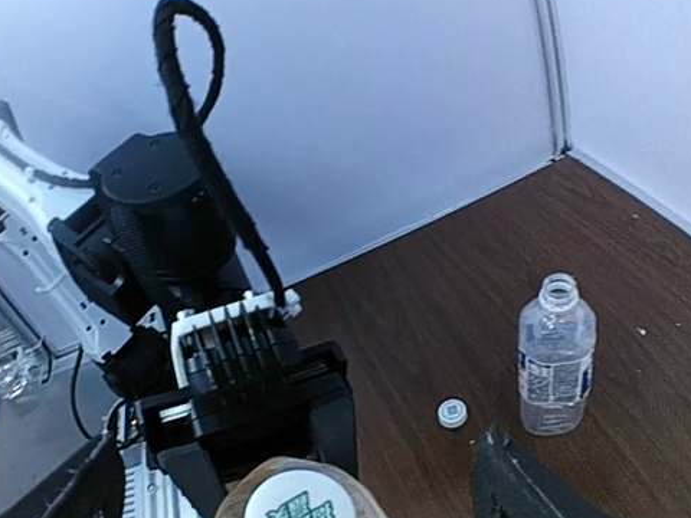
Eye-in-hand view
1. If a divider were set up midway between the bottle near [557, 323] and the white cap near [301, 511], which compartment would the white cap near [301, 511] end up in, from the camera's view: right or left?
Left
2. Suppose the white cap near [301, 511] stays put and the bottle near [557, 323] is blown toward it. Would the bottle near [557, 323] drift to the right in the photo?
No
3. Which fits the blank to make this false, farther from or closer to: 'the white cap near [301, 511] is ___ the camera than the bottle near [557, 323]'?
Farther from
